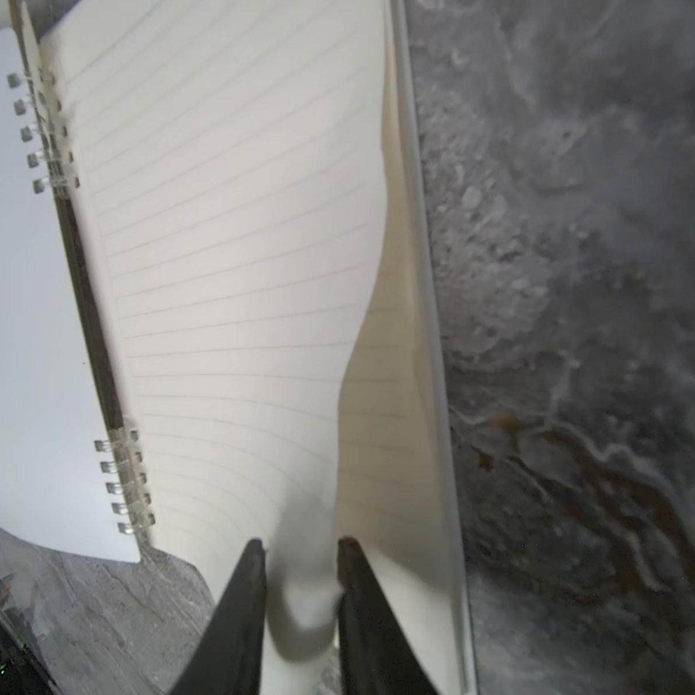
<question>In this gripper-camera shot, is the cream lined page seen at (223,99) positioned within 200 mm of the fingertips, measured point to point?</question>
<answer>yes</answer>
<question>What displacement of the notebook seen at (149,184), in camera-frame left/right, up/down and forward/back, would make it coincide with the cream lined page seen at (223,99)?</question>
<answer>right: 30 mm / up: 11 mm / back: 26 mm</answer>
